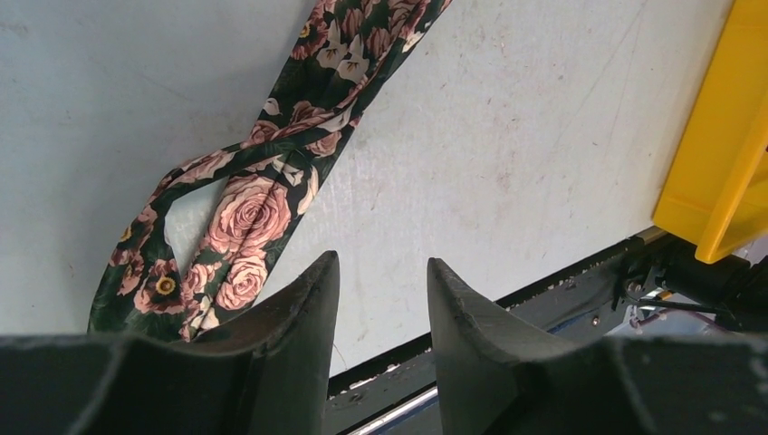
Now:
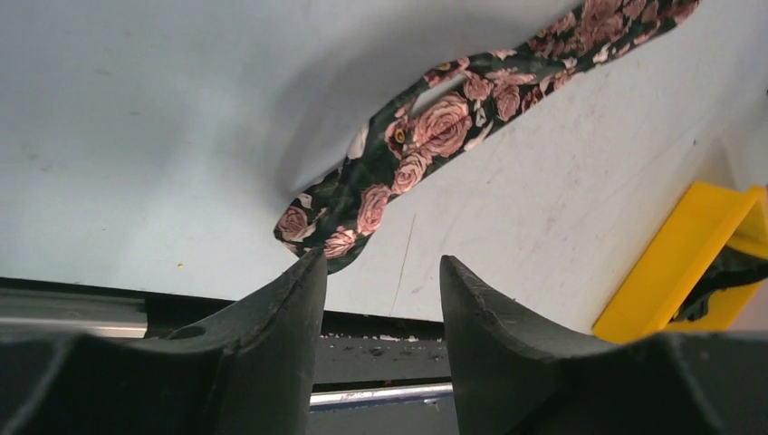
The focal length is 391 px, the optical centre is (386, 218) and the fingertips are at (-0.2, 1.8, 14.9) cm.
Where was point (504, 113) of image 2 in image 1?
[323, 148]
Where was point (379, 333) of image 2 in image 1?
[347, 386]
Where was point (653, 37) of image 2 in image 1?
out of view
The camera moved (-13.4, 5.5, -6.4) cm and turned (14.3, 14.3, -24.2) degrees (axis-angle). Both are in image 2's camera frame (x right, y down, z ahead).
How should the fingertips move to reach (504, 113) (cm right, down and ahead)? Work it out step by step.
Match in image 1: (323, 148)
Lens distortion: small
Corrected for the turn = (323, 148) rotated by (-14.3, -14.3, 24.2) degrees = (238, 201)
Parallax in x = 238 - 504 = -266 px
Pixels from centre = 238 - 386 = -148 px
Depth = (focal length · move right - pixels from centre · move ahead) / parallax = (391 · (-13.4) - (-148) · (-6.4)) / (-266) = (-5239.4 - 947.2) / (-266) = -6186.6 / (-266) = 23.3 cm
Right of the camera = (x - centre x) · depth / focal length = (504 - 386) · 23.3 / 391 = 7.0 cm
Down from the camera = (y - centre y) · depth / focal length = (113 - 218) · 23.3 / 391 = -6.3 cm
Offset = (right, down, depth) - fingertips = (7.0, -6.3, 23.3) - (-0.2, 1.8, 14.9) = (7.2, -8.1, 8.4) cm
Between the fingers? no
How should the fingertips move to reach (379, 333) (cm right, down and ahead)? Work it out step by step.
Match in image 1: (347, 386)
Lens distortion: small
Corrected for the turn = (347, 386) rotated by (-14.3, -14.3, 24.2) degrees = (123, 474)
Parallax in x = 123 - 379 = -256 px
Pixels from centre = 123 - 386 = -263 px
Depth = (focal length · move right - pixels from centre · move ahead) / parallax = (391 · (-13.4) - (-263) · (-6.4)) / (-256) = (-5239.4 - 1683.2) / (-256) = -6922.6 / (-256) = 27.0 cm
Right of the camera = (x - centre x) · depth / focal length = (379 - 386) · 27.0 / 391 = -0.5 cm
Down from the camera = (y - centre y) · depth / focal length = (333 - 218) · 27.0 / 391 = 7.9 cm
Offset = (right, down, depth) - fingertips = (-0.5, 7.9, 27.0) - (-0.2, 1.8, 14.9) = (-0.3, 6.1, 12.1) cm
Between the fingers? no
